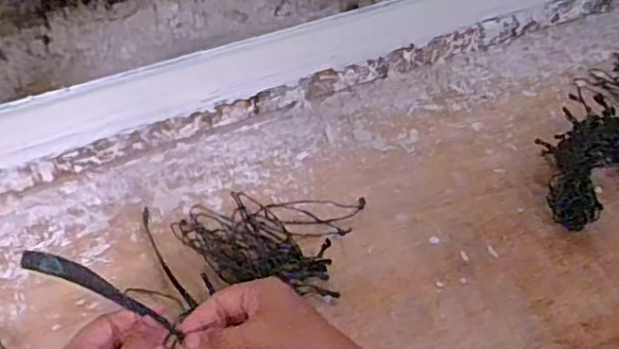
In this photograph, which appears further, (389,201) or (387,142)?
(387,142)

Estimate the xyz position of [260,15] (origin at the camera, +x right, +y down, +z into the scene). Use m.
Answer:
(-0.203, -0.671, 2.599)

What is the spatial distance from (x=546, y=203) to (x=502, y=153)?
0.324ft

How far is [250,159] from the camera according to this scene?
69.1cm

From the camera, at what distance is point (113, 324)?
0.43 meters

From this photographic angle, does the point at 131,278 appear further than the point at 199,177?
No

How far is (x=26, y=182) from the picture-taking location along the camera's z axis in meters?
0.65

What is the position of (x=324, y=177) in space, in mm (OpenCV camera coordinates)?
(17, 4, 670)

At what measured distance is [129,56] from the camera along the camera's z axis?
239.5cm

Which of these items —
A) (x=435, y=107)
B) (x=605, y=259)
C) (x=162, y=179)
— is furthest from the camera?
(x=435, y=107)

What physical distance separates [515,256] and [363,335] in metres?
0.18

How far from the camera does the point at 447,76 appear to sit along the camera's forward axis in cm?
80.8

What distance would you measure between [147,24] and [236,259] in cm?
208.2

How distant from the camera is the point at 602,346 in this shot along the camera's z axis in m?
0.52

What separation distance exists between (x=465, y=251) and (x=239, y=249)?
22.0cm

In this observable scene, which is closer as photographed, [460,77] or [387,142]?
[387,142]

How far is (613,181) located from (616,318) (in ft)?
0.58

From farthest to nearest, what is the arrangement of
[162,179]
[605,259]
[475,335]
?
[162,179]
[605,259]
[475,335]

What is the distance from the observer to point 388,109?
0.76 m

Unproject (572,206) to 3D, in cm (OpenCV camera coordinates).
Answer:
(26.7, 3.2, 60.9)

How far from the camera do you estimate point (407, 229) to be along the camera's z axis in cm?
61.9

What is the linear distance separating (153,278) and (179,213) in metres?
0.08

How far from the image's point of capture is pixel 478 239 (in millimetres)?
605
